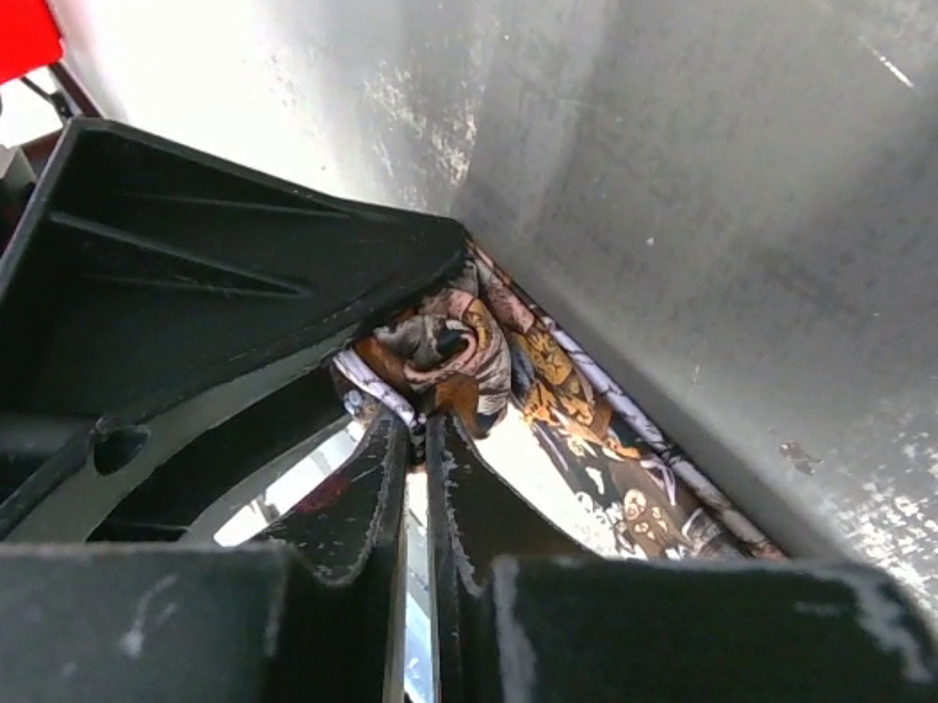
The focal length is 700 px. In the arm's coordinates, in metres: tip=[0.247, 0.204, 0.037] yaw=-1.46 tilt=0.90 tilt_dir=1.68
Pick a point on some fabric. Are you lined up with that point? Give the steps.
Fabric: pixel (477, 349)
Going straight down, the gripper lands at: (496, 363)
Gap right in the picture: about 0.000 m
Gap up in the picture: about 0.009 m
Picture right, in the arm's axes = (cos(yaw), sin(yaw)) = (cos(-1.46), sin(-1.46)) = (0.111, -0.994)
Picture up, in the arm's axes = (-sin(yaw), cos(yaw)) = (0.994, 0.111)
Move = gap right * picture right + gap up * picture up = 0.000 * (0.111, -0.994) + 0.009 * (0.994, 0.111) = (0.009, 0.001) m
New position = tip + move = (0.247, 0.204) + (0.009, 0.001) = (0.256, 0.205) m
Distance to move = sqrt(0.009^2 + 0.001^2) = 0.009 m
Lined up (within 0.02 m)? 0.009 < 0.02, so yes
